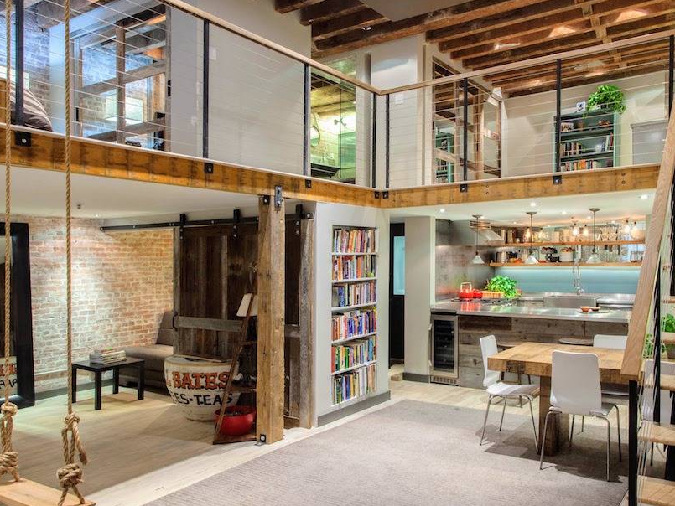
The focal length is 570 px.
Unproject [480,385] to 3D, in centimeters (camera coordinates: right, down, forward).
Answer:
(180, 167, 713)

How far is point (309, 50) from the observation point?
7.28m

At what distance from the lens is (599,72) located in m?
8.43

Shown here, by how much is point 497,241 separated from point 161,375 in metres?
5.29

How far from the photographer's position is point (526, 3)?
6.15 m

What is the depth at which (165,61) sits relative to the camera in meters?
5.76

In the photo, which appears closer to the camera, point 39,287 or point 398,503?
point 398,503

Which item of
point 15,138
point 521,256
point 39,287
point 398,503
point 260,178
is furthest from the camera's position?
point 521,256

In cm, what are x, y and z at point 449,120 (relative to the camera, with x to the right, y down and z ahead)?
(160, -190, 793)

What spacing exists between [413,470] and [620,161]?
6818 millimetres

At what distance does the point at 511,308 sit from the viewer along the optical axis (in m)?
7.10

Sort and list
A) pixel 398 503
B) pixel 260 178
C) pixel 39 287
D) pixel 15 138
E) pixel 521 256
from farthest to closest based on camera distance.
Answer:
pixel 521 256 → pixel 39 287 → pixel 260 178 → pixel 398 503 → pixel 15 138

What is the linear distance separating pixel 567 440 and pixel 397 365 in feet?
12.2

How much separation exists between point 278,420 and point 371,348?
5.06 ft

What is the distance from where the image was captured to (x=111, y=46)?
744 cm

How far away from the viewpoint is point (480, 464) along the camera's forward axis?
449 centimetres

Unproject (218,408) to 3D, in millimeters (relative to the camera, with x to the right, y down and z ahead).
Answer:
(-1168, 1528, 5716)

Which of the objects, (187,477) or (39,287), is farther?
(39,287)

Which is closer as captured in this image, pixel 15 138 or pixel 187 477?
pixel 15 138

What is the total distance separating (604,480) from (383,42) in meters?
5.92

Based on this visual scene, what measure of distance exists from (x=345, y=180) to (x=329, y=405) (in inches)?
146

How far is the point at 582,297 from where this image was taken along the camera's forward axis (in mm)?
8597

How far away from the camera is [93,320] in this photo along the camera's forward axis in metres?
7.52
